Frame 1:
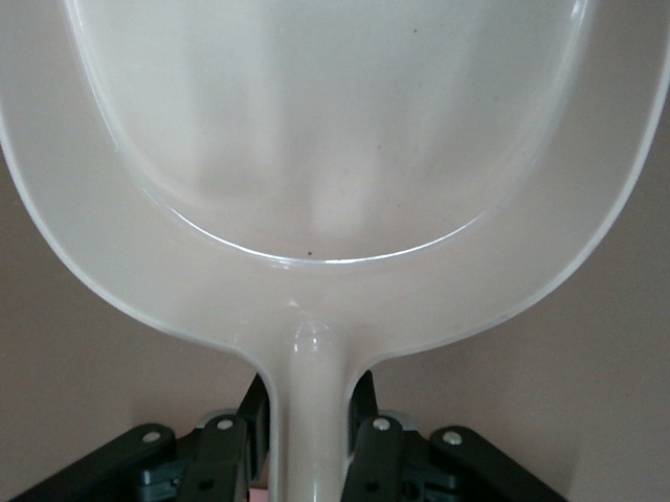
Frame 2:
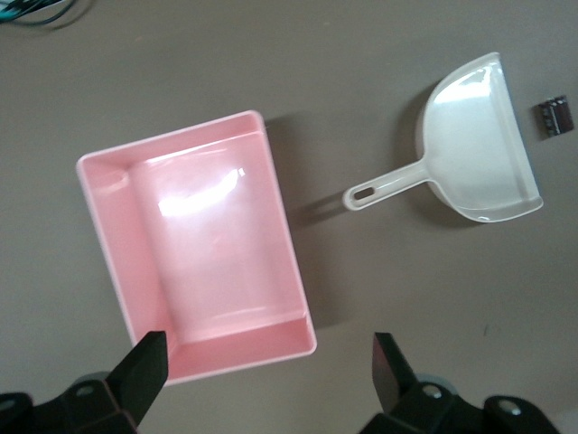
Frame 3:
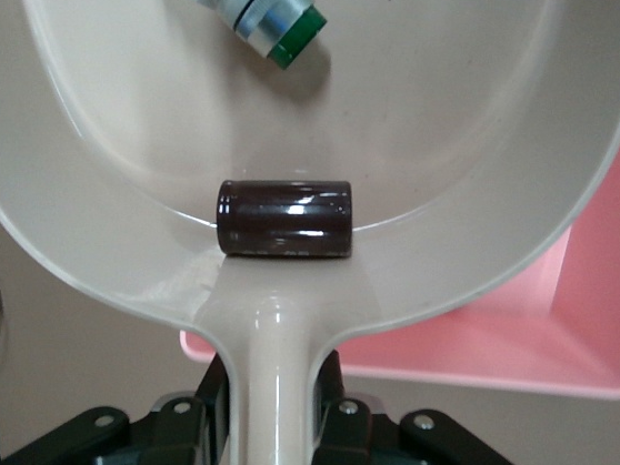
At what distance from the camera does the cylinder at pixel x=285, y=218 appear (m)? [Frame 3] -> 0.158
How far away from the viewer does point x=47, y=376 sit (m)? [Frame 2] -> 0.578
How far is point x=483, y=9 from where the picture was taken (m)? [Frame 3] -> 0.153
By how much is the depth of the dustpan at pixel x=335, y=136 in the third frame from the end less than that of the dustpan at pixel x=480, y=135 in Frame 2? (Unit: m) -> 0.347
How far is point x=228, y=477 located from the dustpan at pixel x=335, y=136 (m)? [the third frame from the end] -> 0.128
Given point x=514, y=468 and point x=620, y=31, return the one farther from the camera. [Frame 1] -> point x=620, y=31
